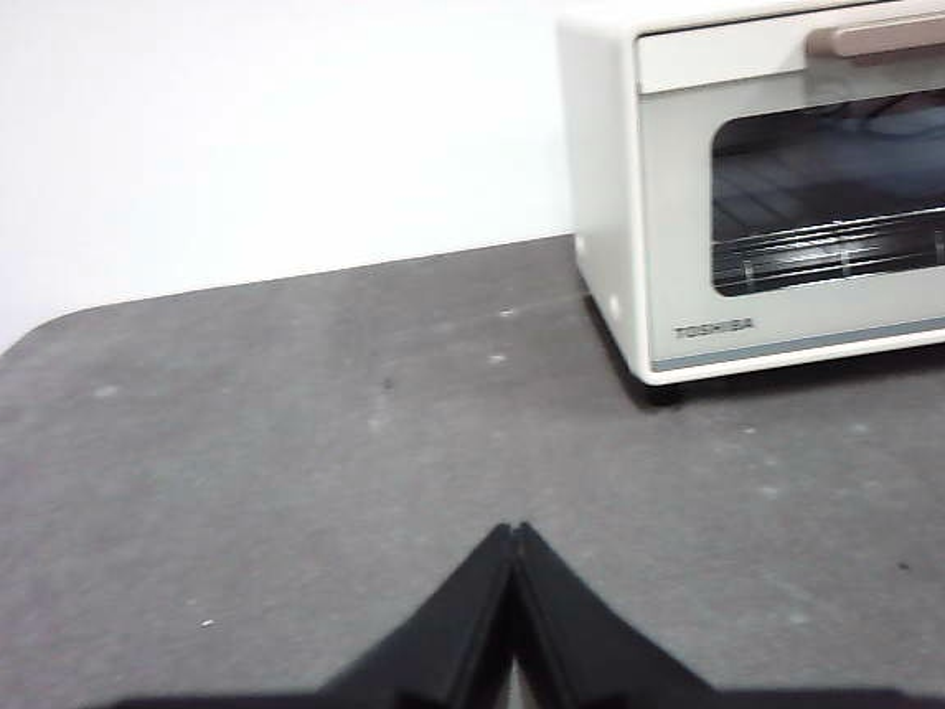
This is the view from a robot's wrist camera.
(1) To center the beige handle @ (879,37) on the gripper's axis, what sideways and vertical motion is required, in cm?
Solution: Right 14.9 cm / up 10.1 cm
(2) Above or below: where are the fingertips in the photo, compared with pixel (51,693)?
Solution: Above
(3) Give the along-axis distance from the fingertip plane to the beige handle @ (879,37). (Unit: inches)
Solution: About 9.2 in
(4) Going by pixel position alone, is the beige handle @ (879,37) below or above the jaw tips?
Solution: Above
